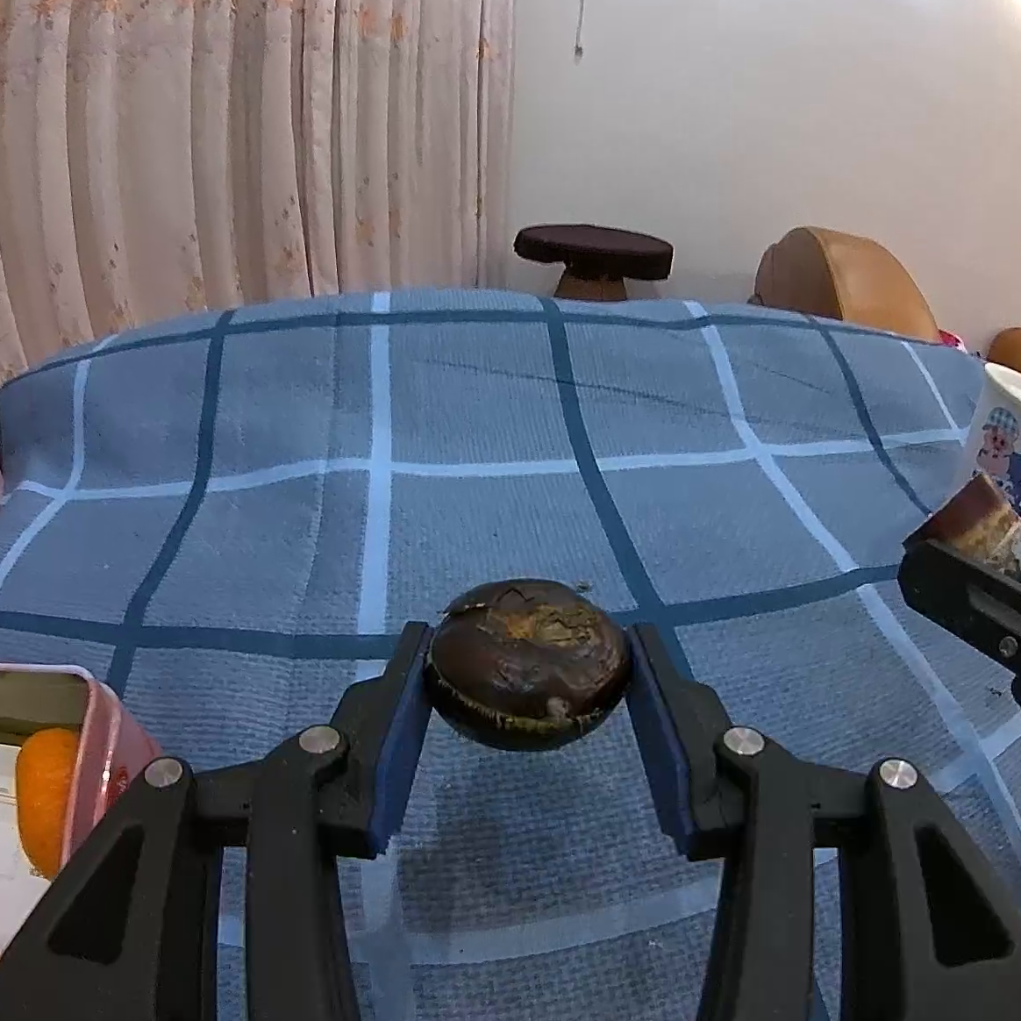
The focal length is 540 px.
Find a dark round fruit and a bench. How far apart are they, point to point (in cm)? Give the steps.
Dark round fruit: pixel (530, 662), depth ≈ 10.0 cm
Bench: pixel (594, 249), depth ≈ 180.2 cm
Gap in the image plane ≈ 96.9 cm
Depth gap = 180.2 − 10.0 = 170.2 cm
Total distance = √(gap in the image plane² + depth gap²) = √(96.9² + 170.2²) = 195.9 cm
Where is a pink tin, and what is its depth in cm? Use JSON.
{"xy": [109, 728], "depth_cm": 9.9}
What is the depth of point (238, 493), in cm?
24.5
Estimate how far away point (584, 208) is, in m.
2.216
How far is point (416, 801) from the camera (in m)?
0.136
